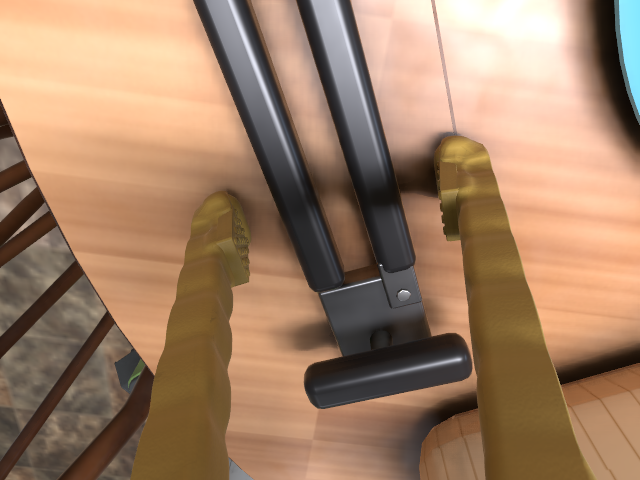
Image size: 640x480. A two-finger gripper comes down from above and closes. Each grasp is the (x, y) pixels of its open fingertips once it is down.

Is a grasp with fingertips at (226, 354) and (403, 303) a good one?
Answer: No

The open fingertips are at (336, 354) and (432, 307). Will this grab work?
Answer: No

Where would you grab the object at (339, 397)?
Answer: [[293, 357], [477, 310]]

